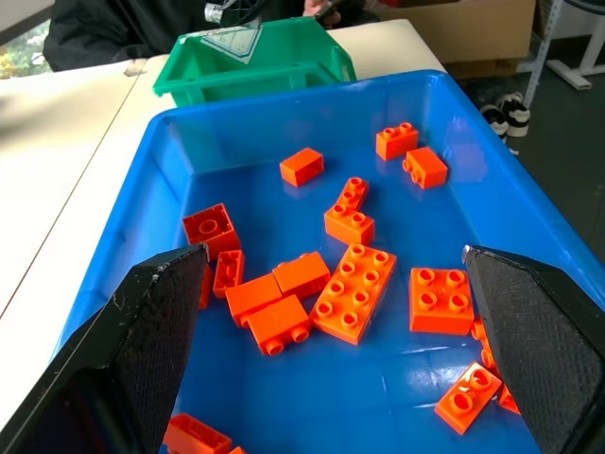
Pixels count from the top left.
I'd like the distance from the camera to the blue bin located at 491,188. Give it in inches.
8.5 inches
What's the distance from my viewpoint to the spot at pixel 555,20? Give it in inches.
49.2 inches
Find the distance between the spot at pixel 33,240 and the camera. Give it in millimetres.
302 millimetres
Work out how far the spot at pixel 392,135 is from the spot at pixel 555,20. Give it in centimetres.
139.2 centimetres
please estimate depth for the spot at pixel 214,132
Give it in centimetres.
30.2 centimetres
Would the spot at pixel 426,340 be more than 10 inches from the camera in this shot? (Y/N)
N
